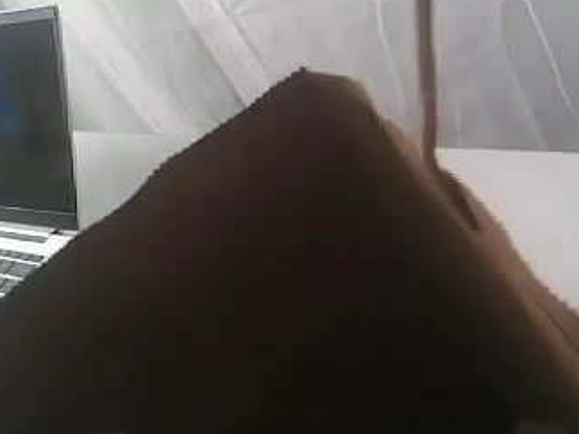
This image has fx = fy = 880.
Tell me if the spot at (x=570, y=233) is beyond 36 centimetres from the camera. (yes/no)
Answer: Yes.
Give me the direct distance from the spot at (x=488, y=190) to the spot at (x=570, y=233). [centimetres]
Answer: Approx. 7.6 centimetres.
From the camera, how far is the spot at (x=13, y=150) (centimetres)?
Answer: Approx. 81.0 centimetres.
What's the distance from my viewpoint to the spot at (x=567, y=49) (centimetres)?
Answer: Approx. 70.8 centimetres.
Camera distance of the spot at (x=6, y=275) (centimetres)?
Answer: Approx. 76.6 centimetres.
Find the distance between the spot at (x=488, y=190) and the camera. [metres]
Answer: Approx. 0.588 metres.
